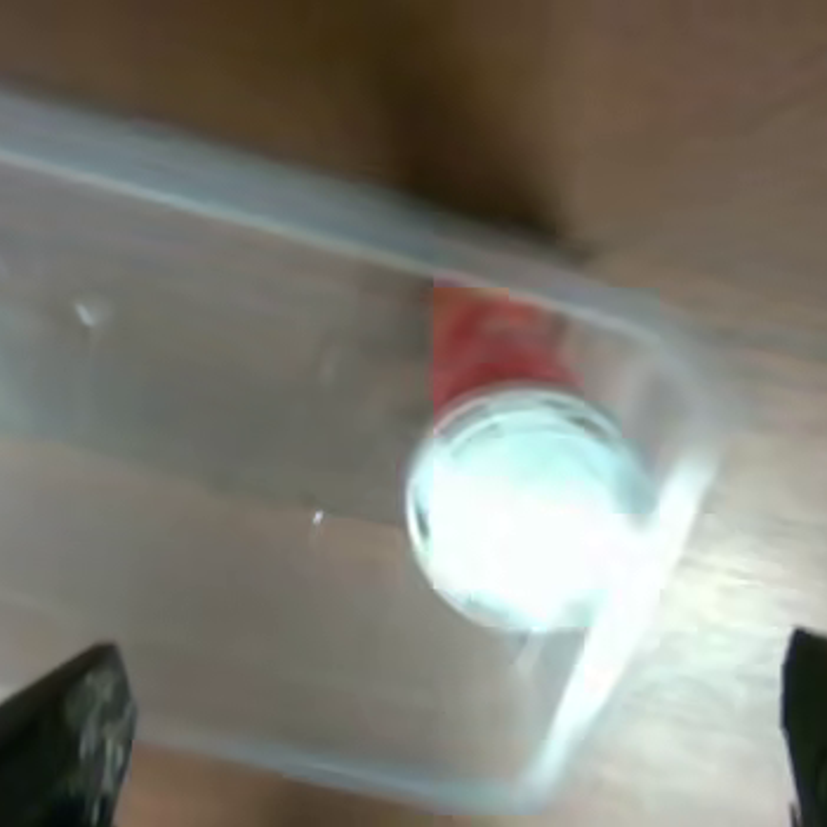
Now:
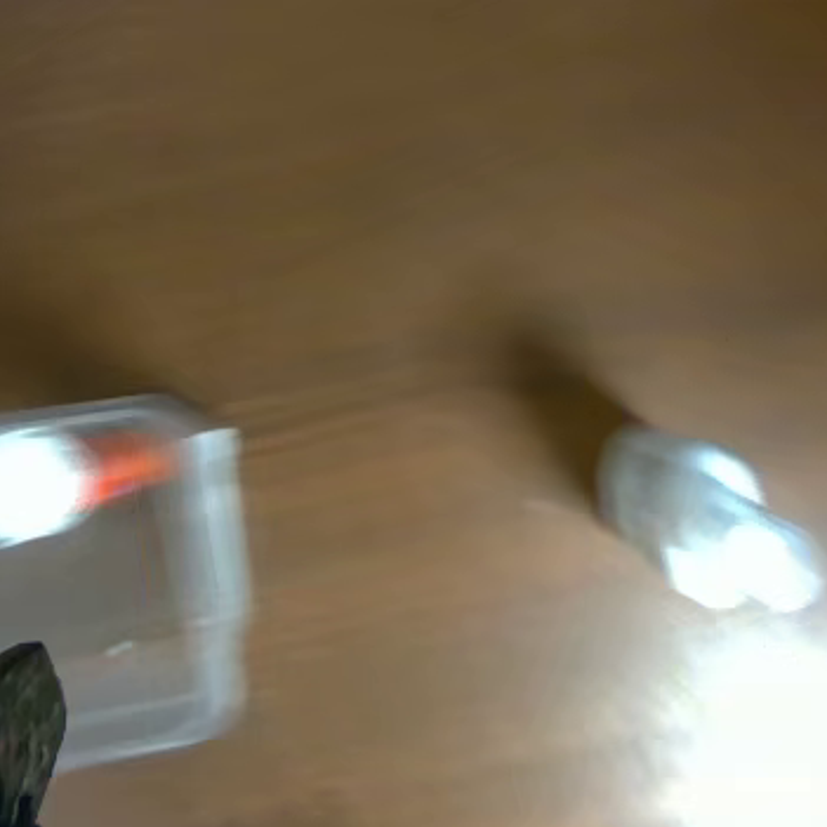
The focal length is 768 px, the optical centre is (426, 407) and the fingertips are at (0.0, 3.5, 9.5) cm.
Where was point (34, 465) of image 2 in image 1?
[550, 468]
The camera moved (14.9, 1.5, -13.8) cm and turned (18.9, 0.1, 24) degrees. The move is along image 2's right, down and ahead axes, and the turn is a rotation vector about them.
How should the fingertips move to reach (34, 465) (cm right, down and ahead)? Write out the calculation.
In image 1: (550, 468)
Lens distortion: small
Without the rotation = (550, 468) rotated by (-18.9, -0.1, -24) degrees = (628, 669)
Shift in x = 628 − 34 = 594 px
Pixels from centre = 628 − 426 = 202 px
Depth = (focal length × move right − pixels from centre × move ahead) / shift = (768 × 14.9 − 202 × (-13.8)) / 594 = (11443.2 − (-2787.6)) / 594 = 14230.8 / 594 = 24.0 cm
Right of the camera = (x − centre x) × depth / focal length = (34 − 426) × 24.0 / 768 = -12.2 cm
Down from the camera = (y − centre y) × depth / focal length = (465 − 407) × 24.0 / 768 = 1.8 cm
From the fingertips = (right, down, depth) − fingertips = (-12.2, 1.8, 24.0) − (0.0, 3.5, 9.5) = (-12.2, -1.7, 14.5) cm
Between the fingers? no
